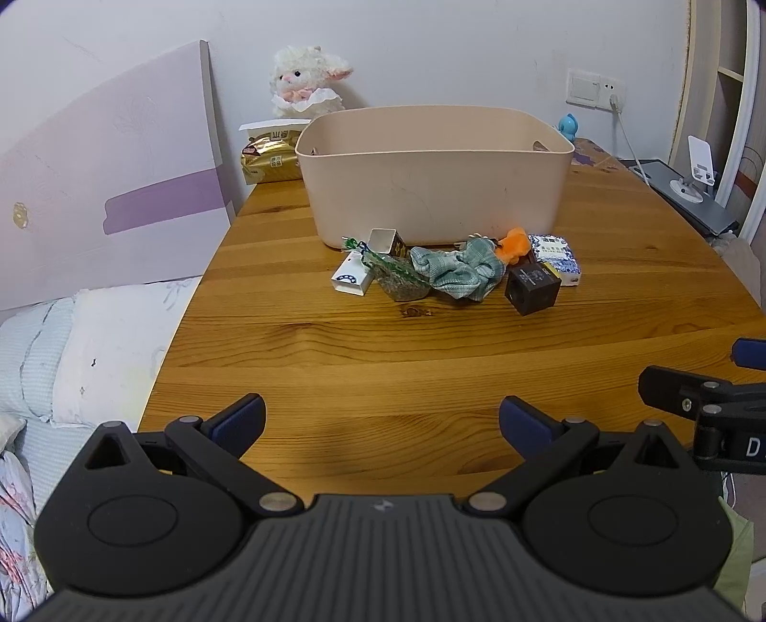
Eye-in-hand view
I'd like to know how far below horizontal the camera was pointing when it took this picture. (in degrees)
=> About 45°
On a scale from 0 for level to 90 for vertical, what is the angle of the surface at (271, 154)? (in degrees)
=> About 41°
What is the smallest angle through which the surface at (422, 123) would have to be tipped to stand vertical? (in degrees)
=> About 8°
